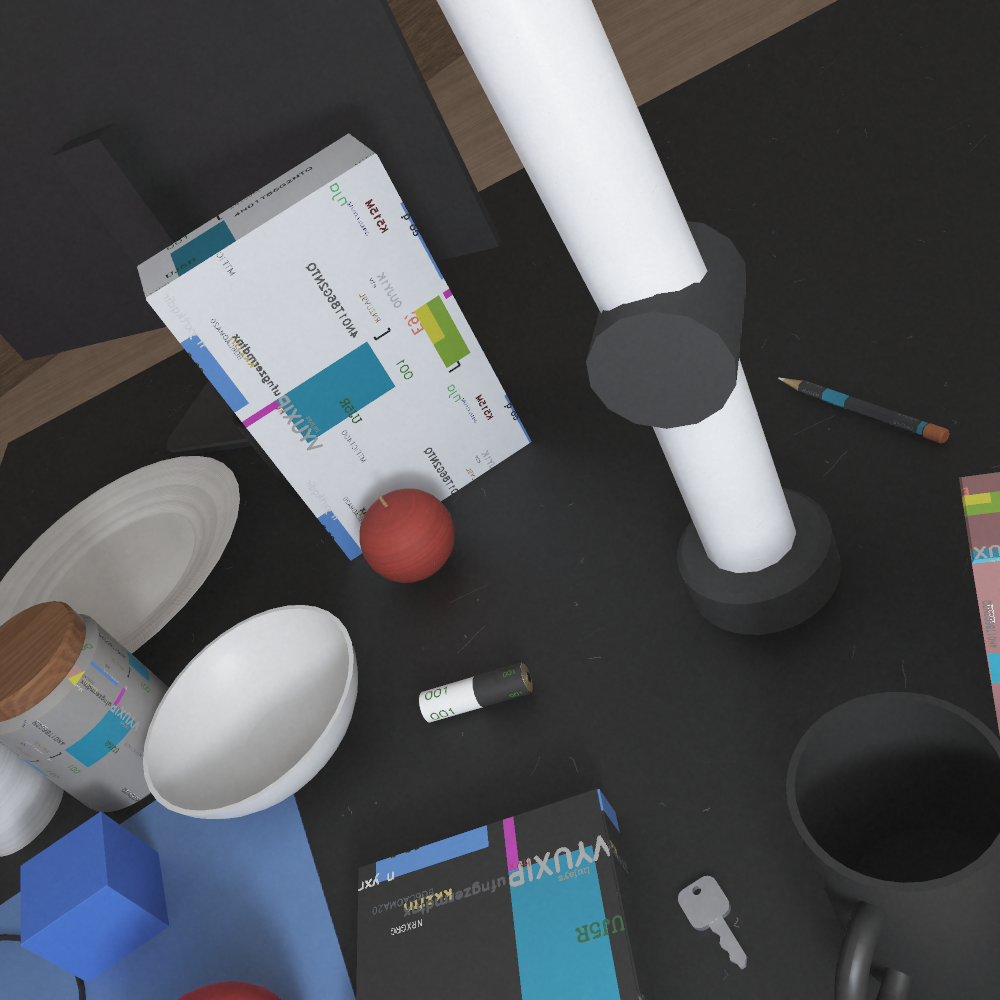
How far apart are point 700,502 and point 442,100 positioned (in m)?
3.148

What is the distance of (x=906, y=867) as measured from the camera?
15.93 inches

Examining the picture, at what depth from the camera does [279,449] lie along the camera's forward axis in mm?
646

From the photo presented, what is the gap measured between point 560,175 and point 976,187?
1.611 feet

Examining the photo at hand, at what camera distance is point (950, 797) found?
0.386m

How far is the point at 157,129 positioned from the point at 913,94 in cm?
63.7

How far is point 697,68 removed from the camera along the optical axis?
8.539 ft

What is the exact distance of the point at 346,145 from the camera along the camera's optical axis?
0.607 metres

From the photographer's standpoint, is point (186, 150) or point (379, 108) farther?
point (186, 150)

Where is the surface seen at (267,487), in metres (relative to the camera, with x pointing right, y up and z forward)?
(-0.201, 0.011, 0.834)

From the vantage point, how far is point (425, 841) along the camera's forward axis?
51.7 cm

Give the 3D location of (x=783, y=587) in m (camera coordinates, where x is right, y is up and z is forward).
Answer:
(0.145, -0.045, 0.494)

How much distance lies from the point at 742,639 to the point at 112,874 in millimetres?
365

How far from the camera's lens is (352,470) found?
26.59 inches

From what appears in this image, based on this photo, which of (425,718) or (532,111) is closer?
(532,111)

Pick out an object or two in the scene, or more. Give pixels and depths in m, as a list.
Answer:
- pencil (871, 410): 0.590 m
- jar (76, 705): 0.574 m

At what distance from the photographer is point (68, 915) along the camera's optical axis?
51.3 centimetres

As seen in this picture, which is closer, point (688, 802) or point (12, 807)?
point (688, 802)
